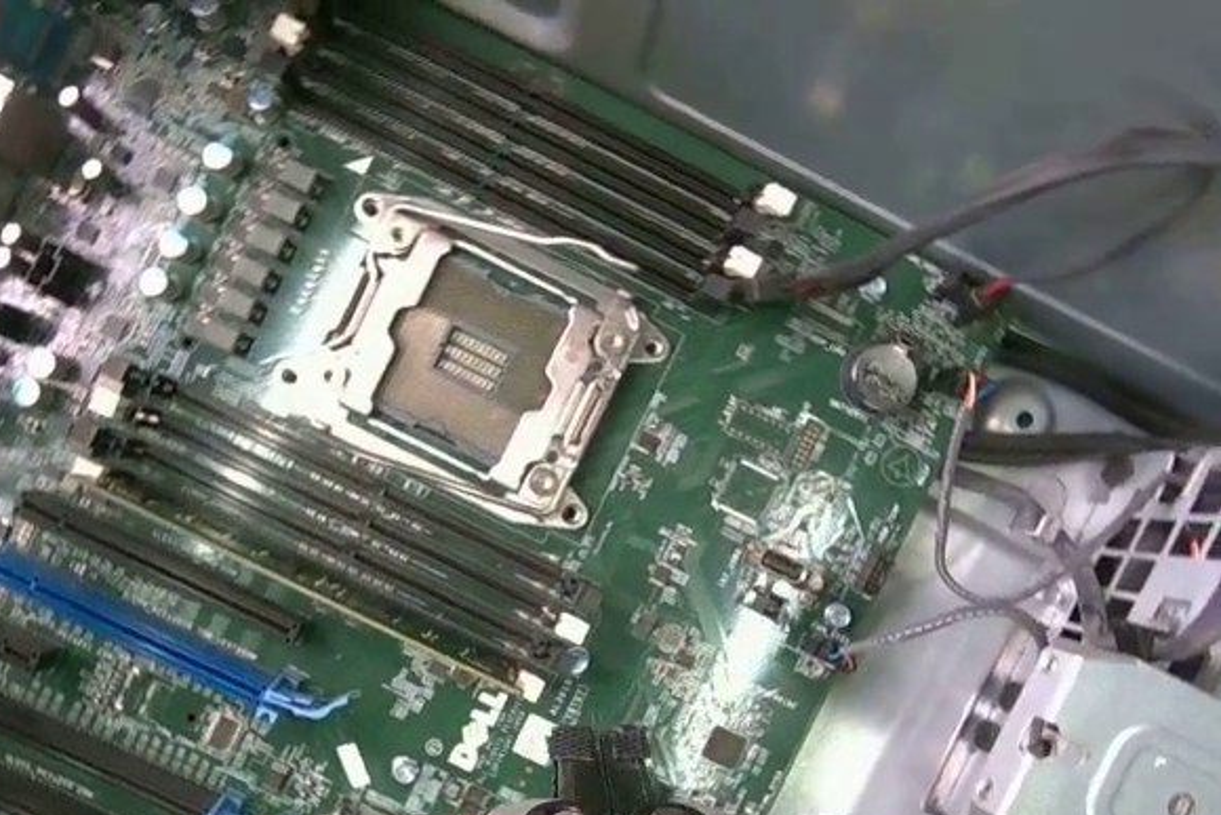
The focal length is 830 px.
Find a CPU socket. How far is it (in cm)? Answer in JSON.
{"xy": [472, 356], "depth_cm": 25.0}
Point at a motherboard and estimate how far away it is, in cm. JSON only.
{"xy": [354, 443], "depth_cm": 25.0}
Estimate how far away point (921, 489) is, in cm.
25.6
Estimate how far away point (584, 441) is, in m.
0.248
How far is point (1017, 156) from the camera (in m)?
0.196
